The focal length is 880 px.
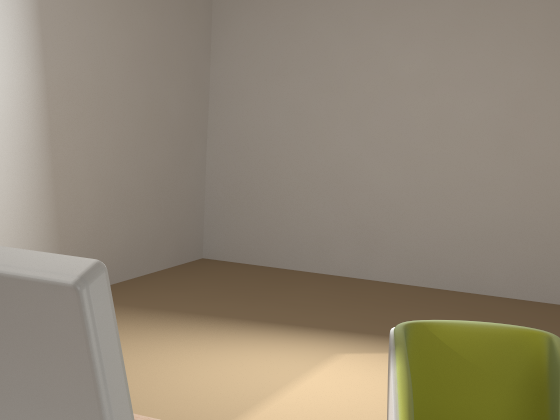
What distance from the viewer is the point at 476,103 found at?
6147 mm

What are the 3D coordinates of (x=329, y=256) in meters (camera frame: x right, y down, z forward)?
(0.36, 0.33, 6.72)

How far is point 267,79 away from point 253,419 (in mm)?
3592

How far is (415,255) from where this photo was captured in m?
6.45

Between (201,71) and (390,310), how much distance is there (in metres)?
2.44

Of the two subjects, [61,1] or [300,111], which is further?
[300,111]

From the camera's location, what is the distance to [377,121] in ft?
21.2

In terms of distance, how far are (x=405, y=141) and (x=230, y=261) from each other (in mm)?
1710

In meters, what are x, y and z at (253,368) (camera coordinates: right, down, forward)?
(-0.13, 0.74, 4.36)

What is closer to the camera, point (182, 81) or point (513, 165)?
point (513, 165)

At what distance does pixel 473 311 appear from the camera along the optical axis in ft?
18.9

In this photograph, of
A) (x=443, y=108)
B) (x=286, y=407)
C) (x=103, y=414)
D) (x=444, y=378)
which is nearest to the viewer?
(x=103, y=414)

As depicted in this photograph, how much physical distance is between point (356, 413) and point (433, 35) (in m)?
3.25

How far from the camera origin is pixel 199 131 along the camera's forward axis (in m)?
6.93

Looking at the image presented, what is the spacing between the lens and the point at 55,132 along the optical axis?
5319 millimetres

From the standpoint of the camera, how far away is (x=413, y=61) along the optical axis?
20.7ft

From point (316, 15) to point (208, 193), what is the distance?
1.67m

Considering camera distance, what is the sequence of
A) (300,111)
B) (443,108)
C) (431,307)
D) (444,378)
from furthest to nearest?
(300,111) → (443,108) → (431,307) → (444,378)

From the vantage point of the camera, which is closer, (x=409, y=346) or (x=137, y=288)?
(x=409, y=346)

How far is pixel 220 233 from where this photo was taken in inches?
279

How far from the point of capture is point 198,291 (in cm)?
596

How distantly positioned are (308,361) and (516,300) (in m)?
2.18

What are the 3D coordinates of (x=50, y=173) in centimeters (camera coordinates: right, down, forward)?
(-139, -22, 532)
